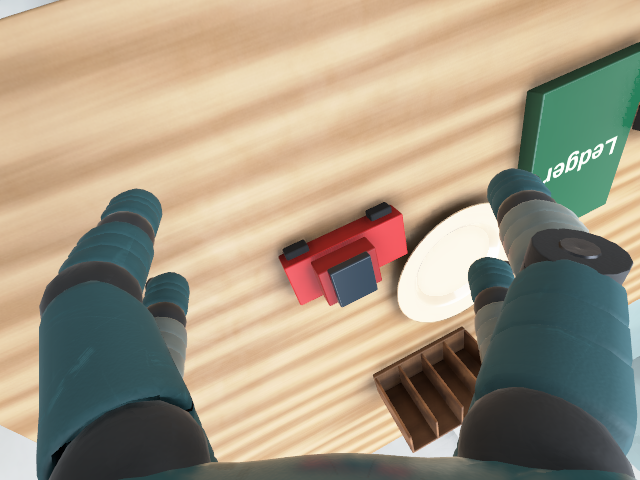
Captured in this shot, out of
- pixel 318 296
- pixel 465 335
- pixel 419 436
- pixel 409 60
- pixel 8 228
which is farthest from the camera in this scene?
pixel 465 335

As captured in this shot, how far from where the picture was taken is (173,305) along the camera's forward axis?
0.121m

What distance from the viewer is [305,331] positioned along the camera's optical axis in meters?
0.436

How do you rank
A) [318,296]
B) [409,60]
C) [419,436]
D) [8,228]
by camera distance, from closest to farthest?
[8,228] → [409,60] → [318,296] → [419,436]

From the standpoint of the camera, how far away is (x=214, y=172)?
28.5cm

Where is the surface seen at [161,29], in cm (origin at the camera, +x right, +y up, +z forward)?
(-10.7, 14.2, 22.3)

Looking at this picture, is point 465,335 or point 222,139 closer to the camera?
point 222,139

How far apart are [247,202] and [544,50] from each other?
34.4 cm

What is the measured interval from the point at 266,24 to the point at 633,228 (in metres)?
0.747

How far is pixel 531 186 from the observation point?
9.9 centimetres

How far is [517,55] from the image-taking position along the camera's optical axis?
33.5 centimetres

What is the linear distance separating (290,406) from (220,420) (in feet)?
0.347

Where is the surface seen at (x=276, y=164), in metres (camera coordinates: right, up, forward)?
(-0.040, 0.069, 0.302)

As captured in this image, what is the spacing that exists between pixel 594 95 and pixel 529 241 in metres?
0.429

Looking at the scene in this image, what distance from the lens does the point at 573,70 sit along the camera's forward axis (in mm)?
370

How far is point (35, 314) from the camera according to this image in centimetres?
29.3

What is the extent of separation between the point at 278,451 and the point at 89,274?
2.026ft

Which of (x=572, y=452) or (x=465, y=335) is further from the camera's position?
(x=465, y=335)

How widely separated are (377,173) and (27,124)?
0.941ft

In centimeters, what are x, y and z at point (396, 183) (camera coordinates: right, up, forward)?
(8.4, 6.2, 36.3)

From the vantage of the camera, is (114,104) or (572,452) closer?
(572,452)

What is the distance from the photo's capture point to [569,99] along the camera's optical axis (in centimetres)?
36.2

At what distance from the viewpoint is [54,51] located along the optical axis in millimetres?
210
